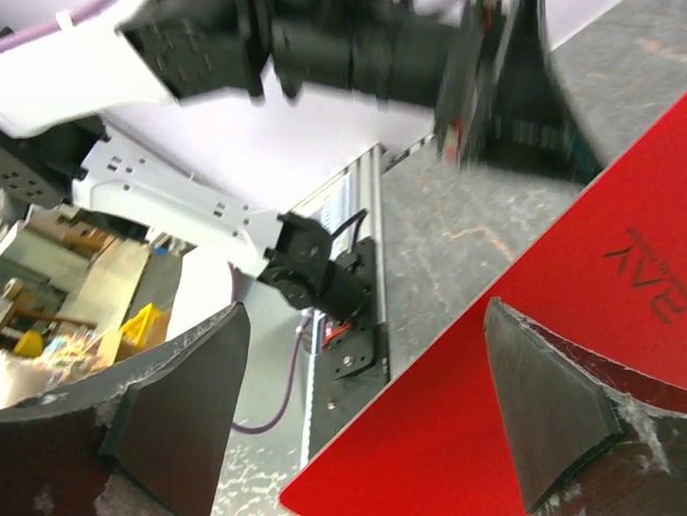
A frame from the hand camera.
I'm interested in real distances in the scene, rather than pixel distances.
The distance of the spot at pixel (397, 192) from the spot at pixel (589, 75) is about 280 mm.
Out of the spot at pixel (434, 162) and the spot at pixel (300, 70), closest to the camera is the spot at pixel (300, 70).
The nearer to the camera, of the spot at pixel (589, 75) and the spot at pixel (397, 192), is the spot at pixel (589, 75).
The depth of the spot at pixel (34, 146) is 413 mm.
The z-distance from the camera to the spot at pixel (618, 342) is 149 mm.
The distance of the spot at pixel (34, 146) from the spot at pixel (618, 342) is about 460 mm.
